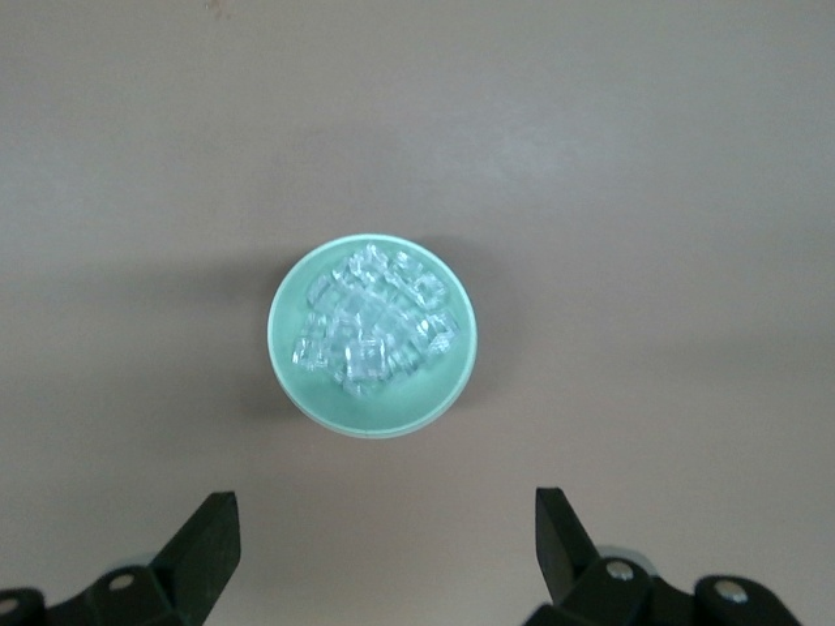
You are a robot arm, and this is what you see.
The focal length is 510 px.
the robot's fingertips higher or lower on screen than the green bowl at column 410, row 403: Lower.
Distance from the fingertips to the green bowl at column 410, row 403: 184 mm.
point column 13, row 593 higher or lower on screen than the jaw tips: Lower.
